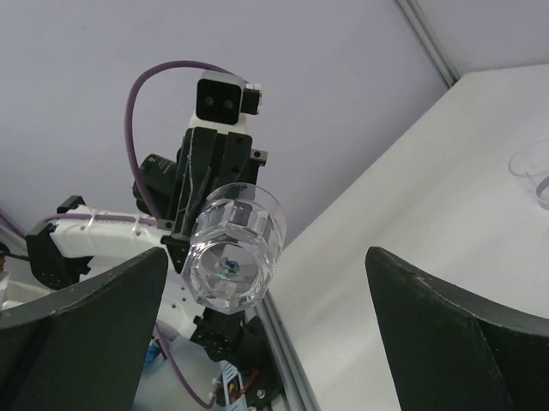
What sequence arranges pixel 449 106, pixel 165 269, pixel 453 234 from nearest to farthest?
pixel 165 269 → pixel 453 234 → pixel 449 106

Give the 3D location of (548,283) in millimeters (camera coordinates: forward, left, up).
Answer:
(366, -302, -83)

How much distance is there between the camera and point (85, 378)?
8.4 centimetres

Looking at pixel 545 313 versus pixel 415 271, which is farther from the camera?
pixel 545 313

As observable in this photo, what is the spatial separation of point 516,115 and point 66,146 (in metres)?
0.895

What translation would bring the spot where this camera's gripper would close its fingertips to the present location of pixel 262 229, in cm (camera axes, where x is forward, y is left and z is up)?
(4.1, 0.3, 0.8)

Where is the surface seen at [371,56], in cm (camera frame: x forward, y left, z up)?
(81.5, -23.6, 37.3)

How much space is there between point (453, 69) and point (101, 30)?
2.714 ft

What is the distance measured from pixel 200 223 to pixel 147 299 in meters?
0.084

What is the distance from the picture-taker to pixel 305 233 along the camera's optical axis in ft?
2.693

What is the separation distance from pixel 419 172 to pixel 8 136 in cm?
85.2

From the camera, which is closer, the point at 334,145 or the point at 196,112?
the point at 196,112

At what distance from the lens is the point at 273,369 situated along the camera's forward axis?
1.834 ft

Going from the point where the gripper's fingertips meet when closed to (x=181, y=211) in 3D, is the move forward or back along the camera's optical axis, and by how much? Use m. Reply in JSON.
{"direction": "forward", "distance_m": 0.136}

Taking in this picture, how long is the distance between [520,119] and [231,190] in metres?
0.595

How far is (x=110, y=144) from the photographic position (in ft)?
2.437

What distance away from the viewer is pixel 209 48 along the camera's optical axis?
2.407 feet

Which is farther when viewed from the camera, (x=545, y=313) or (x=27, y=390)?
(x=545, y=313)

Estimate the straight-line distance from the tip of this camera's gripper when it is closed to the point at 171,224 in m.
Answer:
0.178

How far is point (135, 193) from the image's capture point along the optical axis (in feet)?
1.255

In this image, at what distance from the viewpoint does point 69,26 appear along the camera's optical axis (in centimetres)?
66.5

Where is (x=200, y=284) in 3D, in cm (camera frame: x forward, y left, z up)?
(17.7, 3.9, -4.0)

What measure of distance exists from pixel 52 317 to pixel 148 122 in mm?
744

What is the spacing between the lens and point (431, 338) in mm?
90

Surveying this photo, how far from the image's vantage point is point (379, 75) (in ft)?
2.737

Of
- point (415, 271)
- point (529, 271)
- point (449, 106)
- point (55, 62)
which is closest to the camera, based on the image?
point (415, 271)

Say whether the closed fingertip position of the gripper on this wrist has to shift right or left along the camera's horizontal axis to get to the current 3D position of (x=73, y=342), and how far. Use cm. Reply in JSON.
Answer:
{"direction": "left", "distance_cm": 4.4}
